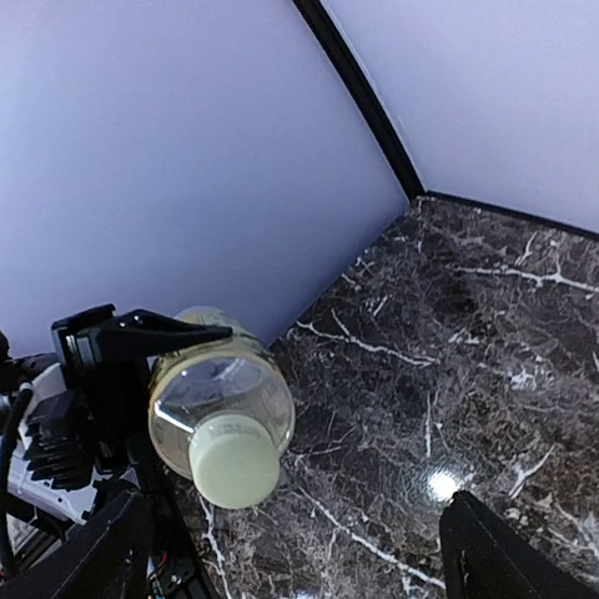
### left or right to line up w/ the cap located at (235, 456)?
left

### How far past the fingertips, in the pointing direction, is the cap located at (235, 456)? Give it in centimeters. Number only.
3.5

